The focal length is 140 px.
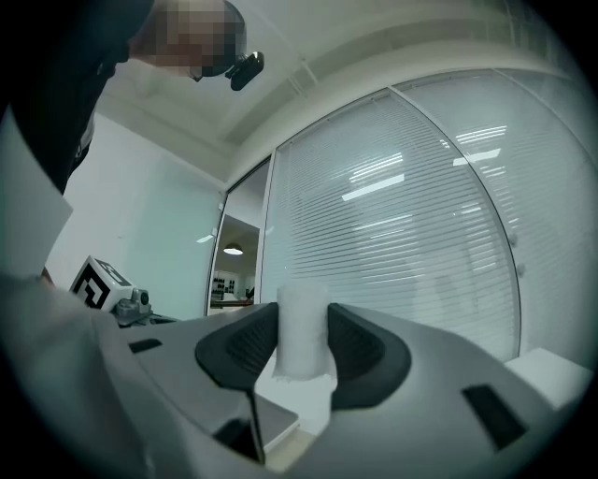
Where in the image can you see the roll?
(301, 337)

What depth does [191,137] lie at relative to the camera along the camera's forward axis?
154.6 cm

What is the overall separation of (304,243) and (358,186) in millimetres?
359

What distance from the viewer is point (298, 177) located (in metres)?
0.86

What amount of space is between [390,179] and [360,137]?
35.2 cm

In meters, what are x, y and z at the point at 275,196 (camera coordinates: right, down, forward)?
(-0.189, -0.267, 0.936)

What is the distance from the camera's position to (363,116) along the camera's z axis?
696mm

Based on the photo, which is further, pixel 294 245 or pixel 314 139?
pixel 314 139

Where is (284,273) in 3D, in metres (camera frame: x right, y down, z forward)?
(-0.090, 0.186, 0.675)

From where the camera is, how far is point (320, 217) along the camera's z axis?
0.65 metres

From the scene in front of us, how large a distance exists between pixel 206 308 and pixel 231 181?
57.36 inches

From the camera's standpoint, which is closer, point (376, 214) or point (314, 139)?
point (376, 214)

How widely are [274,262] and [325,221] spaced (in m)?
0.35

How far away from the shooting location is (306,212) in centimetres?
71.9

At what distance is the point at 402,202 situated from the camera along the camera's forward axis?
449 mm

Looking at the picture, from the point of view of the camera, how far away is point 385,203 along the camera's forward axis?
1.600ft

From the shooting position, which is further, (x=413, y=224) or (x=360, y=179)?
(x=360, y=179)

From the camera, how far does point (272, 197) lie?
95.1 centimetres
